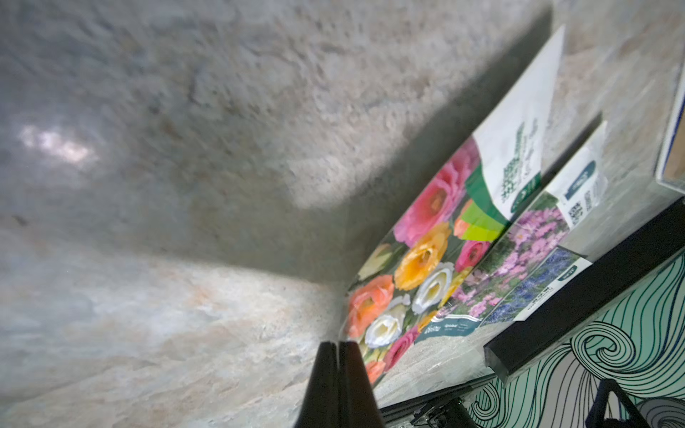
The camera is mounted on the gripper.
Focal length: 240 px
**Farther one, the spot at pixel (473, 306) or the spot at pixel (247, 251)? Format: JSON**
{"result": "spot at pixel (473, 306)"}

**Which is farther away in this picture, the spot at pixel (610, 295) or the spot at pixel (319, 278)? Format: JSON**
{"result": "spot at pixel (610, 295)"}

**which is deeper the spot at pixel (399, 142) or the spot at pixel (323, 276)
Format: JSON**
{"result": "spot at pixel (323, 276)"}

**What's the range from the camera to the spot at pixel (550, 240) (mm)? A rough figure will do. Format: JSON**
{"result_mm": 191}

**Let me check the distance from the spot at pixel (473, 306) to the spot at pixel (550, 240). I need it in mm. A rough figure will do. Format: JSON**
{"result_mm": 78}

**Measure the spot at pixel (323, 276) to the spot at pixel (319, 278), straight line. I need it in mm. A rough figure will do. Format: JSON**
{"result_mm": 2}

